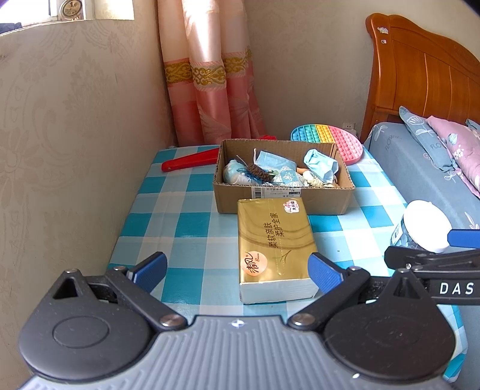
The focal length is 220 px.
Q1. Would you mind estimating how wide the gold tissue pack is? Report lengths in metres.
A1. 0.093

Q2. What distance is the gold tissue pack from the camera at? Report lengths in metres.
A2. 0.258

